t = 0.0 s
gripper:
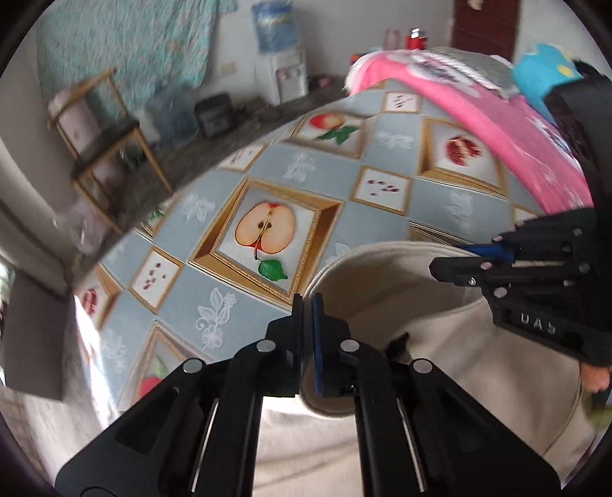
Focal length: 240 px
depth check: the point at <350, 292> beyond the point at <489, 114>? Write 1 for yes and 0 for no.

0

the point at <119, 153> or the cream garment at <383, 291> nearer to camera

cream garment at <383, 291>

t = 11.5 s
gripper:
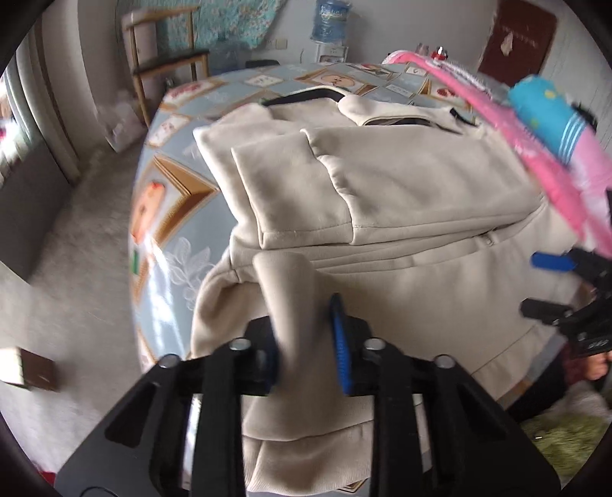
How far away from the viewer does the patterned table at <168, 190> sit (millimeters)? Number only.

189

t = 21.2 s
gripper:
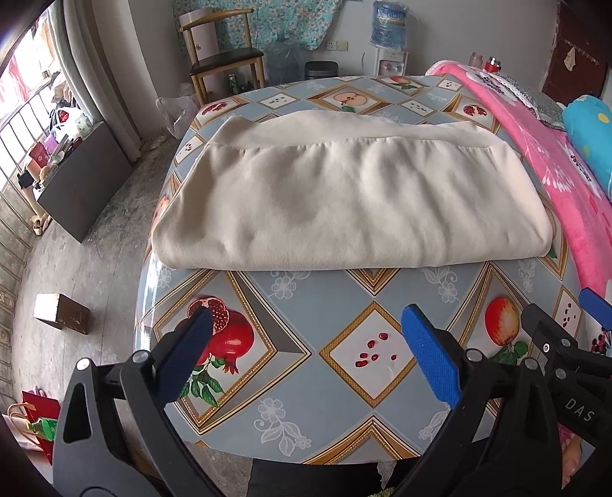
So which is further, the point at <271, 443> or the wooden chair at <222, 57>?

wooden chair at <222, 57>

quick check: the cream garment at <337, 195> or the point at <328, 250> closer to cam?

point at <328, 250>

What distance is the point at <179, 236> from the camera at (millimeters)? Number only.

206

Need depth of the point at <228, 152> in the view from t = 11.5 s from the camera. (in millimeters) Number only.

193

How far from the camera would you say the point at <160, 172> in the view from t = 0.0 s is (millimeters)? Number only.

920

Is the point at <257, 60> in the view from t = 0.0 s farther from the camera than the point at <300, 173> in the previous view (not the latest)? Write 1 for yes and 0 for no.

1

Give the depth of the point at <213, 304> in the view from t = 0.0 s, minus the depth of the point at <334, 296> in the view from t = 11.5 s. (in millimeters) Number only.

85

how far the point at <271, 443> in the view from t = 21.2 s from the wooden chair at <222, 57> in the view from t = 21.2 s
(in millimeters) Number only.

1537

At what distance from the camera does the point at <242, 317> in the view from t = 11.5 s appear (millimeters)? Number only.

128

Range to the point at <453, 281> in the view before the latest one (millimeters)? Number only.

147

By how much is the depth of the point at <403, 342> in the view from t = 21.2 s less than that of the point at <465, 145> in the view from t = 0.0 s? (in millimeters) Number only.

77

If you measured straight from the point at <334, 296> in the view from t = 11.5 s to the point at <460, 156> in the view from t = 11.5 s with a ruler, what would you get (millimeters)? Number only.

269

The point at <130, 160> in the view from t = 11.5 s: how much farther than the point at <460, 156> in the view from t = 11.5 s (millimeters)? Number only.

634

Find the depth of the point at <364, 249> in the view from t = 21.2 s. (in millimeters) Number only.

191

